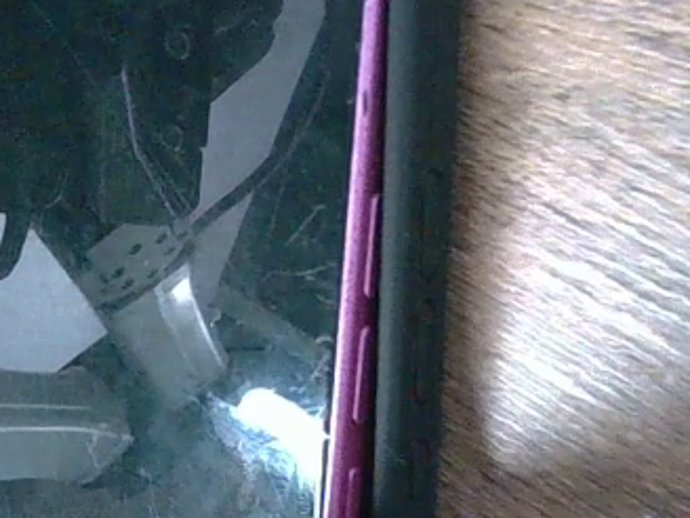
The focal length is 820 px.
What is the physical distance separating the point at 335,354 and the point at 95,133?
0.142 ft

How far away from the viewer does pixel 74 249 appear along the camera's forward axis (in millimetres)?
109

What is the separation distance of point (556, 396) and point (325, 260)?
0.096 ft

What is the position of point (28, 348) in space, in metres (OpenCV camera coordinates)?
(-0.047, 0.013, 0.119)

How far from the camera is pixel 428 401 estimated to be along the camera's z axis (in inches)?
3.56

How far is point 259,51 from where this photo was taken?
0.290 feet

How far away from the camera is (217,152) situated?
93 mm

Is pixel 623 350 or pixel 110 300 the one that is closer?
pixel 623 350

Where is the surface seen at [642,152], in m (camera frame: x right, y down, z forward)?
(0.029, -0.010, 0.082)

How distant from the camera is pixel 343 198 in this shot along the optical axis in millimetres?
85

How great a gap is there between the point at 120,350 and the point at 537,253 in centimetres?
5.4

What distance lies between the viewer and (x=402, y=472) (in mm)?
90

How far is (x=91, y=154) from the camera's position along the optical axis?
0.342ft

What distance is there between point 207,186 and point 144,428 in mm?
34

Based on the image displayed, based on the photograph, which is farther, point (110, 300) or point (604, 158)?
point (110, 300)

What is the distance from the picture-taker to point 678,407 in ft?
0.27

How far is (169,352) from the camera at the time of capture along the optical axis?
0.10 metres

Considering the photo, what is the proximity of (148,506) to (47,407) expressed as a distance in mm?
24

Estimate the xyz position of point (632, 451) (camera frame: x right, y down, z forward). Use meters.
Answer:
(0.030, 0.020, 0.085)
